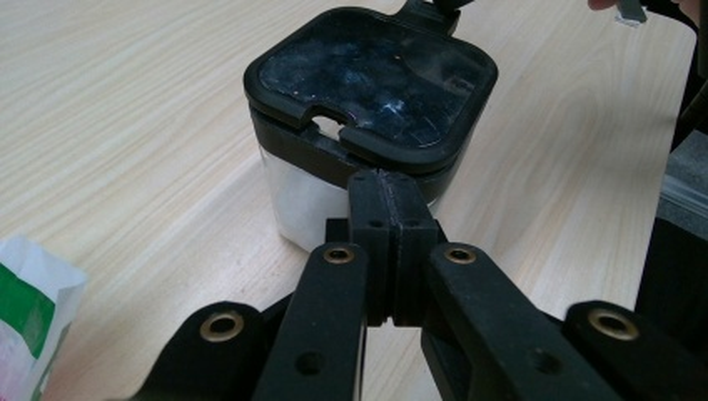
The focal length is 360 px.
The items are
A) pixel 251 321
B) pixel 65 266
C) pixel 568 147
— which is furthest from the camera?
pixel 568 147

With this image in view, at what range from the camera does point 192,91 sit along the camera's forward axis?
0.819ft

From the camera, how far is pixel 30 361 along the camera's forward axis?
0.309ft

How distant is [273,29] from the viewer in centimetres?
30.0

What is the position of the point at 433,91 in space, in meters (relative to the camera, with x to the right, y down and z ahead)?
(0.027, -0.038, 0.125)

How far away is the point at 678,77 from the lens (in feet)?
0.950

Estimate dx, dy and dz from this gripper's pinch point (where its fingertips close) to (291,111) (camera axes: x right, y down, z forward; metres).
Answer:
(-0.030, -0.030, 0.003)

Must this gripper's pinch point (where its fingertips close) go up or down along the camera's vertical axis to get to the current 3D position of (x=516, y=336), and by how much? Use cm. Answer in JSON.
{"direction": "down", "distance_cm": 1.8}

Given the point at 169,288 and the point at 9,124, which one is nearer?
the point at 169,288

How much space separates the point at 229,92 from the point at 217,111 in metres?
0.020

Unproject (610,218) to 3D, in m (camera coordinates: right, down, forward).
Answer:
(0.145, 0.010, 0.204)

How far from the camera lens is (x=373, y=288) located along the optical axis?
0.081 m

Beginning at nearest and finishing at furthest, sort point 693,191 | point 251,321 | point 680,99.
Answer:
point 251,321 < point 680,99 < point 693,191

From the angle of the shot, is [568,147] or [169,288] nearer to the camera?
[169,288]

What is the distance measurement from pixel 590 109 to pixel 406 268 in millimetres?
253

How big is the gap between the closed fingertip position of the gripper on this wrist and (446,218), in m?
0.096

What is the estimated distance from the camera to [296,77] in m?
0.122

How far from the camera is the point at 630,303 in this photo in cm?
17.5

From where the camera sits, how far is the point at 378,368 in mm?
153

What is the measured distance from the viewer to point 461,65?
0.134 m

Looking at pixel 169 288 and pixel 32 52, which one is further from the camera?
pixel 32 52

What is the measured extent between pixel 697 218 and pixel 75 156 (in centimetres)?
137.5

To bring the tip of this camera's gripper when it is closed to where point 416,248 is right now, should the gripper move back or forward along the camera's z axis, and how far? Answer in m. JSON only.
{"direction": "back", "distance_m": 0.032}

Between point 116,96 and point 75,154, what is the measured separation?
0.054 meters

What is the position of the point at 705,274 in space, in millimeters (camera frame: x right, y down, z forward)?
(292, 61, 299)

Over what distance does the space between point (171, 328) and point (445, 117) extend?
0.143 metres

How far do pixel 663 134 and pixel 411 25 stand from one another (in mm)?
217
